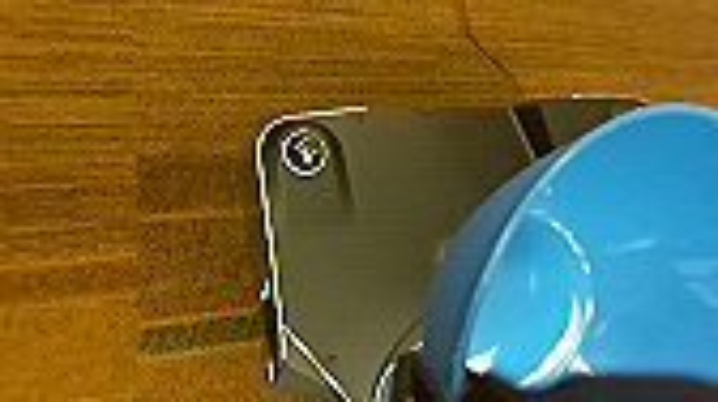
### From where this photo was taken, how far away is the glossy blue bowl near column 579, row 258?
Estimated at 0.182 m.

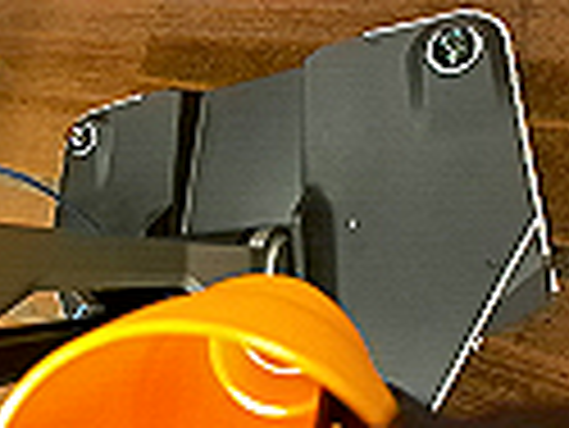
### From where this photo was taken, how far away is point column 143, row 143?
Estimated at 0.605 m.

